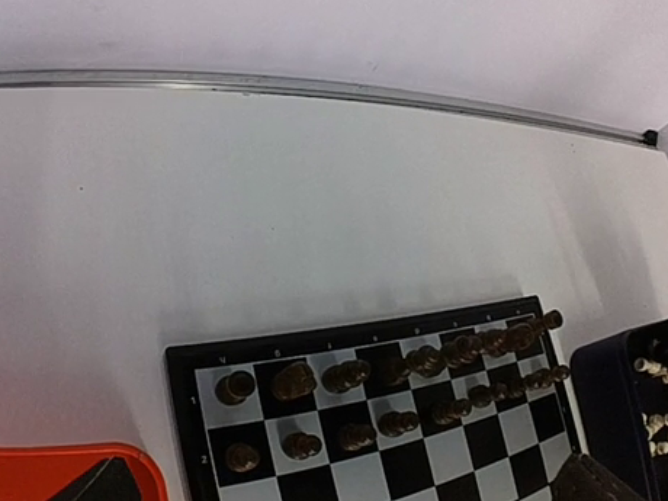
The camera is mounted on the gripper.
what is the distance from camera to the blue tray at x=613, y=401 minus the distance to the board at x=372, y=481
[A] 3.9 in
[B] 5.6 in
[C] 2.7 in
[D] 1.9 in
C

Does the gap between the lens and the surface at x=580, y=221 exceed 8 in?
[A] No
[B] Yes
B

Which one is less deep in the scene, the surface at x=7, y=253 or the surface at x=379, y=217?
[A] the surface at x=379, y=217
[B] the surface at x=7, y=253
B

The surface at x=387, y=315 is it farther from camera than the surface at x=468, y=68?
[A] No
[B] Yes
A

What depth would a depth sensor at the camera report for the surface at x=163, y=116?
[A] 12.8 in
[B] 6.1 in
A

